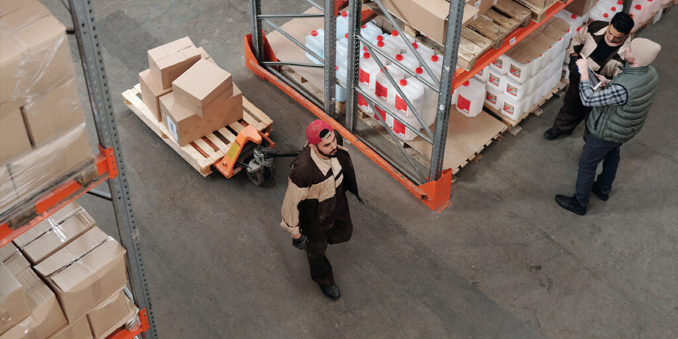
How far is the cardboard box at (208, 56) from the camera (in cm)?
731.6
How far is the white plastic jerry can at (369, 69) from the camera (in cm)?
703.1
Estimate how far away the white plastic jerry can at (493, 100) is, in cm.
763.3
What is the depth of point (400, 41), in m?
6.980
